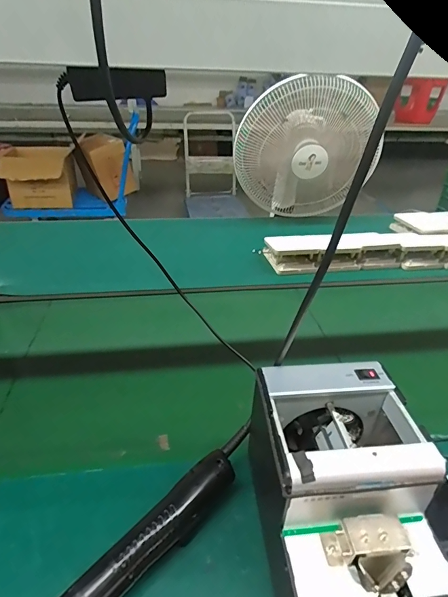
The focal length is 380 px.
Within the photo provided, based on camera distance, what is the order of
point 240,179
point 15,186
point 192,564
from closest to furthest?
point 192,564, point 240,179, point 15,186

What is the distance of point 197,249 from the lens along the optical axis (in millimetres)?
1153

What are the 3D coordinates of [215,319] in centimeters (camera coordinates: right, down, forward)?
(-1.8, 4.4, 81.9)

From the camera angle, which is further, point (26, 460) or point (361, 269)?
point (361, 269)

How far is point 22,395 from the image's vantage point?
1.811ft

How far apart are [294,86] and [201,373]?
29.30 inches

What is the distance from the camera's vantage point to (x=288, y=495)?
0.940 ft

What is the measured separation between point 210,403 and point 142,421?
0.099 meters

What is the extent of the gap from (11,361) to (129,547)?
0.387m

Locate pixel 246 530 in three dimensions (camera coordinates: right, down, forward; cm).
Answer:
(2.3, 23.3, 38.6)

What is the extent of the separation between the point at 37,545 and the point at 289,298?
0.608 meters

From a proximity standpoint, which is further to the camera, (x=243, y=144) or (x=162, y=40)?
(x=243, y=144)

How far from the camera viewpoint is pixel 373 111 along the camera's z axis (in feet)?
3.188

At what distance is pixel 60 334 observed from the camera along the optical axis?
2.142 ft

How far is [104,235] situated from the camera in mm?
1065

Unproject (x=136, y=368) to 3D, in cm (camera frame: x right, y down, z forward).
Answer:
(-13.8, 10.9, 60.2)

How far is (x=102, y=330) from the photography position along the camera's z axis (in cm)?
66.9

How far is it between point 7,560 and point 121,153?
2.721m

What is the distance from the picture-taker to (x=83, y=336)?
0.656m

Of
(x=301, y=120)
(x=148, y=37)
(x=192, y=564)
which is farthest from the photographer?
(x=301, y=120)

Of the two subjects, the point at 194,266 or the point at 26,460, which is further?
the point at 194,266

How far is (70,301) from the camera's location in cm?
76.6

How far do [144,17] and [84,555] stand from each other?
45.8 centimetres
